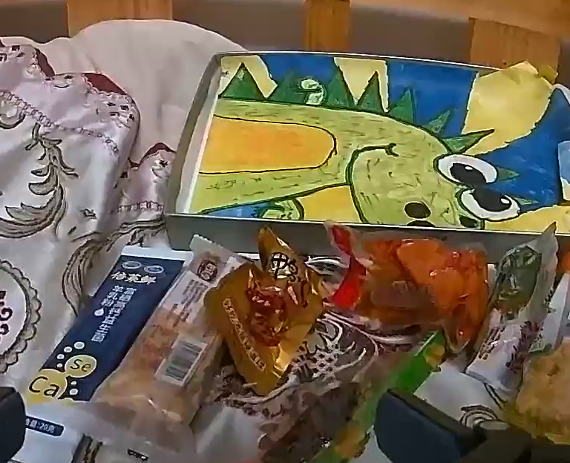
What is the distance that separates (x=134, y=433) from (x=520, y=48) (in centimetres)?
57.6

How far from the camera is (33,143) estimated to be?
39.3 cm

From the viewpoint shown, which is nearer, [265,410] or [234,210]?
[265,410]

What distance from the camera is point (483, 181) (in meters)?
0.46

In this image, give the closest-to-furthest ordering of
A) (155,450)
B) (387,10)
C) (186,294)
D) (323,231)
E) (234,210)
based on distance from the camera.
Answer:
(155,450)
(186,294)
(323,231)
(234,210)
(387,10)

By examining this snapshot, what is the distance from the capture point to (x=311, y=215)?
42.1cm

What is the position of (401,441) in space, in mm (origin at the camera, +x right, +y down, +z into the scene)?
(27, 46, 116)

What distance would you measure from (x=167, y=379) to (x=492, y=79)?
0.47 m

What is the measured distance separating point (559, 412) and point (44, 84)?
0.45m

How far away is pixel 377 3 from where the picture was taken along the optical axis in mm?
552

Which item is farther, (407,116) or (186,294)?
(407,116)

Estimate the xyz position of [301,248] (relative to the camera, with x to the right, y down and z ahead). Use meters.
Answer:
(0.012, 0.012, 0.380)

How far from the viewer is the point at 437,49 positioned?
23.26 inches

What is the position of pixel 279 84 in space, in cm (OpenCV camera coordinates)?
(-0.3, -14.8, 54.7)

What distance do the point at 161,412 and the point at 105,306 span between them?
0.10 metres

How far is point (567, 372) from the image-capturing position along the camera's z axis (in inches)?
10.37

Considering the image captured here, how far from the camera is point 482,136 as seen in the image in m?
0.51

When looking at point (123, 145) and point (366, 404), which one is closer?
point (366, 404)

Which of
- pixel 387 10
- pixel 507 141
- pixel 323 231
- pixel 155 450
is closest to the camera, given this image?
pixel 155 450

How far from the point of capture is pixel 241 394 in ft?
0.89

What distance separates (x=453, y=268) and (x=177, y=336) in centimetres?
16.1

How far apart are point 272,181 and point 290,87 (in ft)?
0.47

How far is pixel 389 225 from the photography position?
0.41 m
